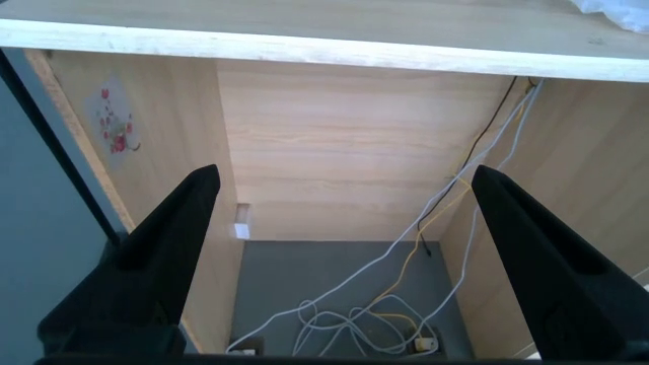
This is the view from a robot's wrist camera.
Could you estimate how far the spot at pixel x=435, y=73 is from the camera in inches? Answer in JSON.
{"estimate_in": 32.0}
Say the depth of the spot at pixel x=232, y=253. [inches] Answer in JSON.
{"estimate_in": 40.6}
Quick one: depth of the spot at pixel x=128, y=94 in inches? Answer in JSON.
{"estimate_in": 14.5}
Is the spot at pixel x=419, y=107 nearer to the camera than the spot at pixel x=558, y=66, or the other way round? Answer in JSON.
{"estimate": "spot at pixel x=558, y=66"}
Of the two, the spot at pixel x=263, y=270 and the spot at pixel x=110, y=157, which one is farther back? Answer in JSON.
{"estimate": "spot at pixel x=263, y=270"}
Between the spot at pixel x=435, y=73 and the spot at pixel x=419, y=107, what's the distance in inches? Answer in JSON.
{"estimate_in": 3.8}
